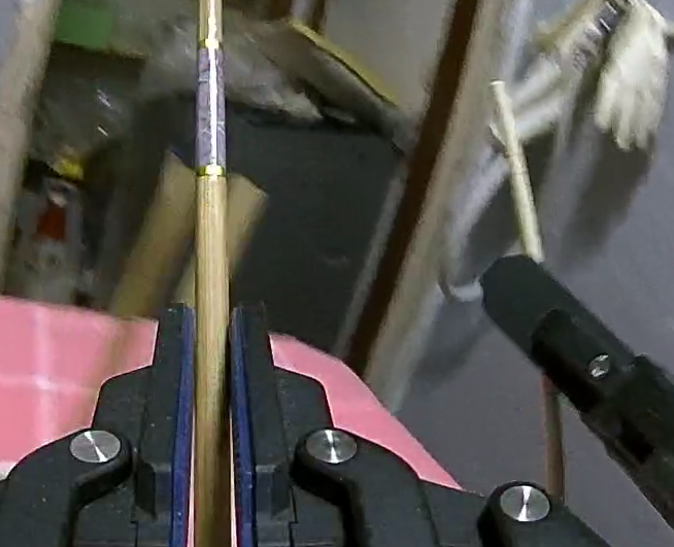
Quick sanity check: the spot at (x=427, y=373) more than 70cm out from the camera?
yes
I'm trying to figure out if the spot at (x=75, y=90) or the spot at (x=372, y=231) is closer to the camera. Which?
the spot at (x=372, y=231)
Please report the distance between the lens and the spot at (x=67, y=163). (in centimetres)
about 184cm
